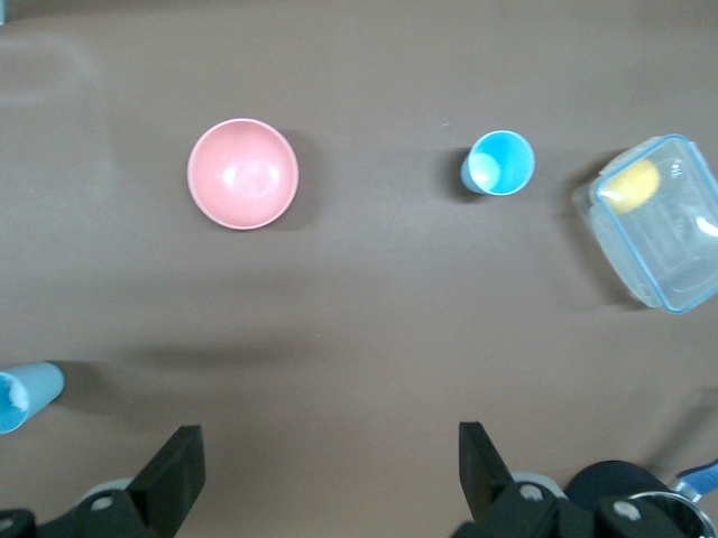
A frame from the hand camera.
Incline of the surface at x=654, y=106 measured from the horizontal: 0 deg
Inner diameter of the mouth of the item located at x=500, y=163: 0.069 metres
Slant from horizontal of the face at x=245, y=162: 14 deg
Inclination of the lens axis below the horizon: 86 deg
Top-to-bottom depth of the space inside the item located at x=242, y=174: 0.040 metres
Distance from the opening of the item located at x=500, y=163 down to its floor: 0.079 metres
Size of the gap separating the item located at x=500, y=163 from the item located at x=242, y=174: 0.204 metres
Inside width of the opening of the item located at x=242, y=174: 0.126 metres
